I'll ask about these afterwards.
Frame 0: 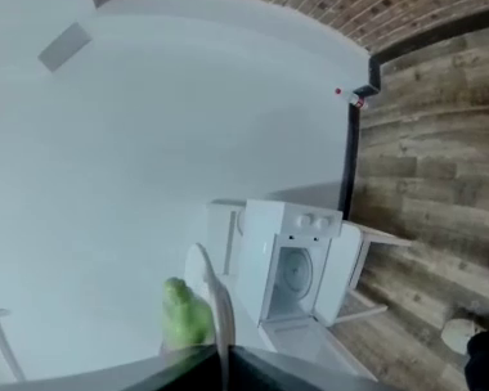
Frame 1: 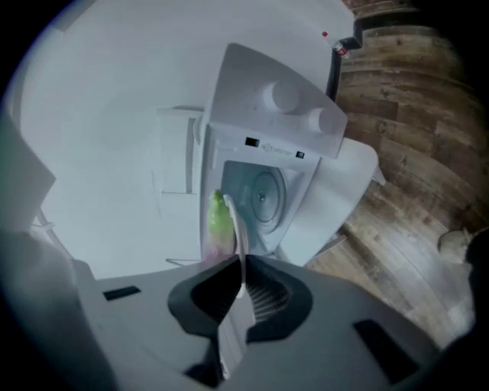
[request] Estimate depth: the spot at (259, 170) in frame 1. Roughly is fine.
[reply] I'd say 39 centimeters.
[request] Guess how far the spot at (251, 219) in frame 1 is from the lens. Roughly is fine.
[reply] About 44 centimeters from the camera.
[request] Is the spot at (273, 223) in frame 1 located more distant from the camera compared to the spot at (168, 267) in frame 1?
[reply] no
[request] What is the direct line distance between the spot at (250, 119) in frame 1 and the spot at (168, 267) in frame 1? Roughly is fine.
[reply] approx 107 centimeters
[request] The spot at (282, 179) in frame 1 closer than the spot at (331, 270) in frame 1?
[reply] yes
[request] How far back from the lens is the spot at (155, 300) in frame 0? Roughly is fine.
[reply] Close to 75 centimeters.
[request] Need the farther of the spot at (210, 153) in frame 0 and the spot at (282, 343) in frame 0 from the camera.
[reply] Probably the spot at (210, 153) in frame 0.
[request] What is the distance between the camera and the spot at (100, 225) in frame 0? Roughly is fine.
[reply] That's 68 centimeters.
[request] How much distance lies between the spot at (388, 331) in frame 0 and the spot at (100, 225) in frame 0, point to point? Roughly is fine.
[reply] Around 140 centimeters, point to point.
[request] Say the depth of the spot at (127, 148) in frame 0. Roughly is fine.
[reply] It's 72 centimeters away.
